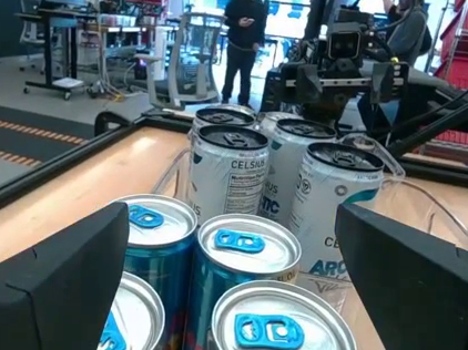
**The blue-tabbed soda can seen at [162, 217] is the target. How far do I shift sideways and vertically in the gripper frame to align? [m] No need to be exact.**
Left: 0.04 metres / down: 0.04 metres.

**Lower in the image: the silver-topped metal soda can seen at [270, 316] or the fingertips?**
The silver-topped metal soda can seen at [270, 316].

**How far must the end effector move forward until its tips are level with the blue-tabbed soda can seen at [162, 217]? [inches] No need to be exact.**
Approximately 3 inches.

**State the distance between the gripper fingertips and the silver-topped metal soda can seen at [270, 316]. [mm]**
Approximately 52 millimetres.

